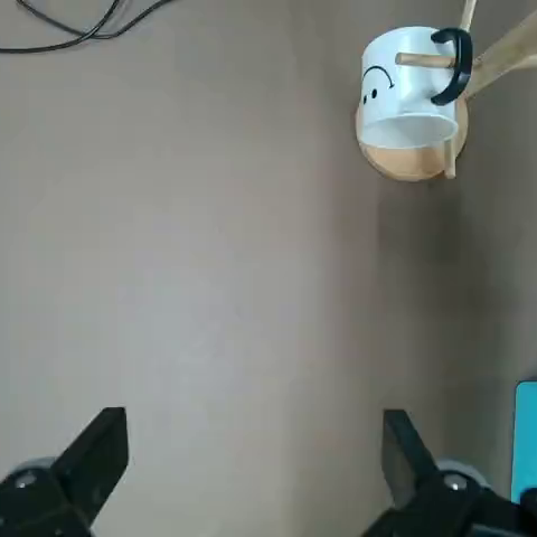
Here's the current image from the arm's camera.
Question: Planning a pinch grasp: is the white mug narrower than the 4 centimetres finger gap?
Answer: No.

